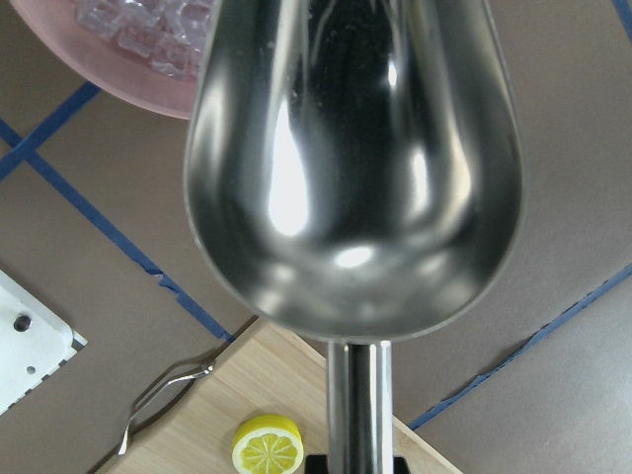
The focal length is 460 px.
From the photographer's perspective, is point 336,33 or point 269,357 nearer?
point 336,33

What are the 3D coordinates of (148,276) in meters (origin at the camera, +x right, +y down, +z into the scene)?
(-0.129, 0.031, 0.349)

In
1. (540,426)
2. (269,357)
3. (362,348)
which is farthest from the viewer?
(540,426)

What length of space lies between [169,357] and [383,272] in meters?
0.31

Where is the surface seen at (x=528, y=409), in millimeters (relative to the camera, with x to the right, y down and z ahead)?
(208, 171, 449)

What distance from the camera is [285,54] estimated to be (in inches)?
4.31

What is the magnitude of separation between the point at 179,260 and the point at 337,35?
0.27 m

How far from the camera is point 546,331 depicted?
42.0 centimetres

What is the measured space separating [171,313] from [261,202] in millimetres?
281

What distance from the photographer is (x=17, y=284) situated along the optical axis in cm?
33.6

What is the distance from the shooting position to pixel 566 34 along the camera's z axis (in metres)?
0.33

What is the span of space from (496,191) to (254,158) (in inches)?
2.59

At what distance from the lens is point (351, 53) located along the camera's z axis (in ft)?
0.36

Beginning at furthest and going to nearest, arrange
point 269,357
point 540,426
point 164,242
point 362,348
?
point 540,426, point 269,357, point 164,242, point 362,348

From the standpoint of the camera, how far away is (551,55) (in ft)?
1.10

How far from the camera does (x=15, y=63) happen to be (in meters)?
0.29

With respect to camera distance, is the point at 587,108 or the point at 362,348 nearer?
the point at 362,348

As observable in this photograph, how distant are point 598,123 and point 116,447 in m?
0.48

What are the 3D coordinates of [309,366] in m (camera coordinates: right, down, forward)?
(-0.006, 0.109, 0.378)

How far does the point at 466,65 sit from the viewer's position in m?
0.13

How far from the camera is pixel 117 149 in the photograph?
31.6 centimetres

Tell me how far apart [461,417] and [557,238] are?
7.54 inches
